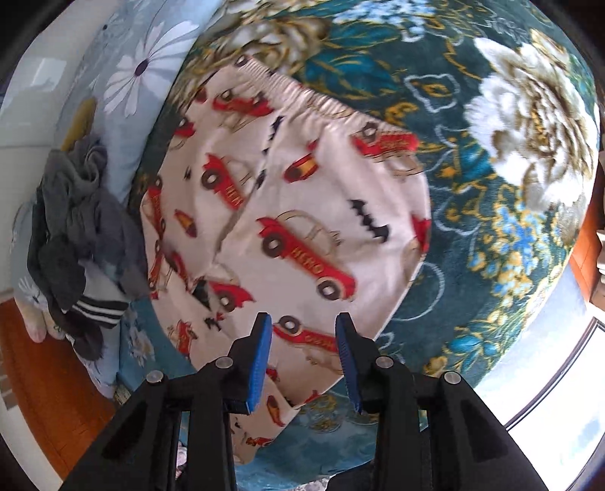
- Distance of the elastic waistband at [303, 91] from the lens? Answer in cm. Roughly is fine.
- 19 centimetres.
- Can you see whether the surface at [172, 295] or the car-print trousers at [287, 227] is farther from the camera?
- The surface at [172, 295].
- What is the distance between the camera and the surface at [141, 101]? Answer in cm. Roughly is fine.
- 23 centimetres.
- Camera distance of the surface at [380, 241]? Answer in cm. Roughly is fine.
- 19 centimetres.
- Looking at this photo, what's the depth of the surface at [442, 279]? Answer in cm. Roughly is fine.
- 19 centimetres.
